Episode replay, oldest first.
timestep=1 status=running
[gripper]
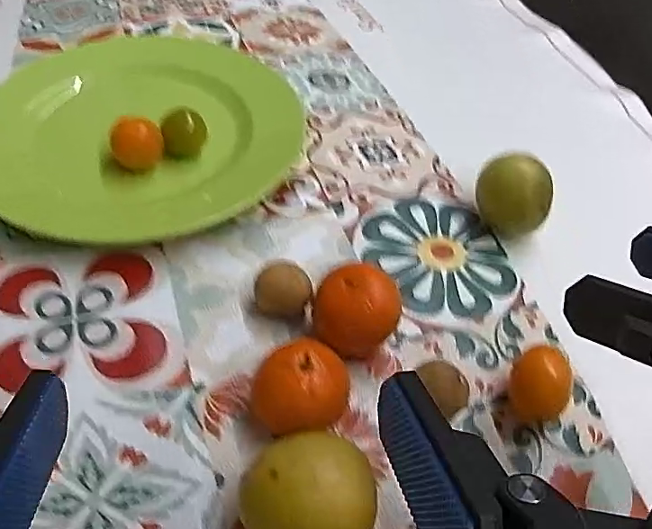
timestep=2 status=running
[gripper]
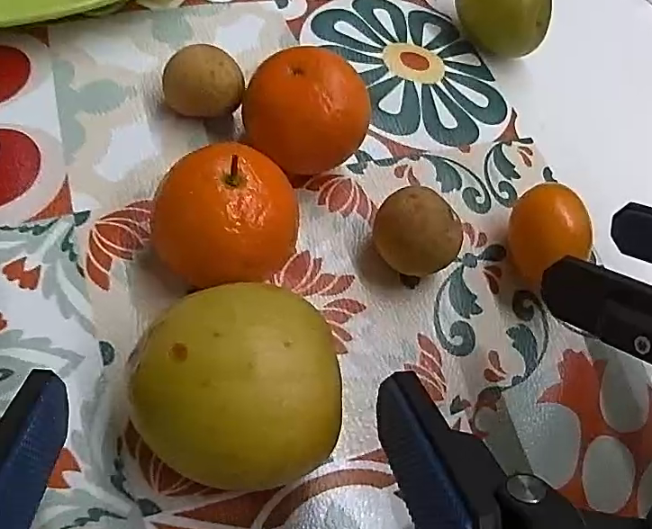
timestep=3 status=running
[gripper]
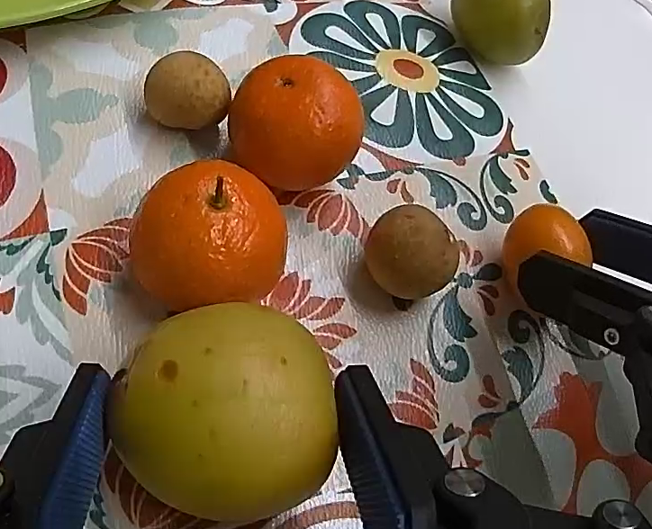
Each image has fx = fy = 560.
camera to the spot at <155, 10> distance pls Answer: Roughly 195 mm
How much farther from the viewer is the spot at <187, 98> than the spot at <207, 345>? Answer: Roughly 59 mm
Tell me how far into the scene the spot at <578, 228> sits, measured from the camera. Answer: Roughly 174 mm
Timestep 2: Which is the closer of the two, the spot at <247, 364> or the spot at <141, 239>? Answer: The spot at <247, 364>
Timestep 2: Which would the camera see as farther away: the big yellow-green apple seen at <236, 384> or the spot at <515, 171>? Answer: The spot at <515, 171>
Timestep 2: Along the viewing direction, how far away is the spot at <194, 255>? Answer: Roughly 135 mm
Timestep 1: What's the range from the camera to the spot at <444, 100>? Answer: Roughly 424 mm
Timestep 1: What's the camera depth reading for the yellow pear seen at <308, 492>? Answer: Roughly 168 mm
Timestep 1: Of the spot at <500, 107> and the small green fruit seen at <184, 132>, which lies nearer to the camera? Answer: The small green fruit seen at <184, 132>
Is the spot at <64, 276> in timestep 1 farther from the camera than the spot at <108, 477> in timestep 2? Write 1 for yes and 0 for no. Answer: 1
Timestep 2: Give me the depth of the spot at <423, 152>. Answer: Roughly 208 mm
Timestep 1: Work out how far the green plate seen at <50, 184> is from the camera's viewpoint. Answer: Roughly 290 mm
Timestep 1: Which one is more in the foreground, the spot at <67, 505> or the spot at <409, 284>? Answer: The spot at <67, 505>
